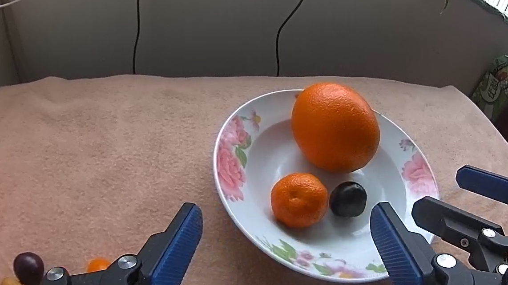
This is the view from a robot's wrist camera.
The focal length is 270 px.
Question: Relative position in the image: is the pink cloth at pixel (82, 168) right or left of the large orange at pixel (335, 126)? Answer in JSON.
Answer: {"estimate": "left"}

Question: Does the width of the large orange at pixel (335, 126) fall short of 10 cm? Answer in JSON.
Answer: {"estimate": true}

Question: In the picture, would the pink cloth at pixel (82, 168) be moved right or left to get to the flowered white plate at pixel (256, 148)? Answer in JSON.
Answer: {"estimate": "right"}

